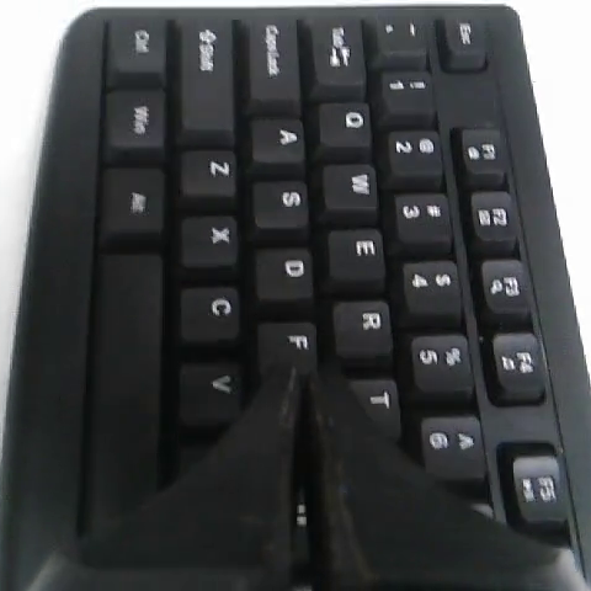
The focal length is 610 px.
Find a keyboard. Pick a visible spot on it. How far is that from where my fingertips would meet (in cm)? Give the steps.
Where the fingertips would meet: pixel (303, 440), depth ≈ 12.0 cm
Keyboard: pixel (303, 187), depth ≈ 16.3 cm
Ahead = object depth − fingertip depth = 16.3 − 12.0 = 4.3 cm
Right of the fingertips ≈ 0.0 cm
Down from the fingertips ≈ -5.6 cm
Straight-line distance = √(ahead² + right² + down²) = √(4.3² + 0.0² + (-5.6)²) = 7.1 cm
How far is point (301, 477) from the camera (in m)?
0.104
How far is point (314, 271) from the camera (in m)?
0.159
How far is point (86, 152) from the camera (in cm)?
16.7
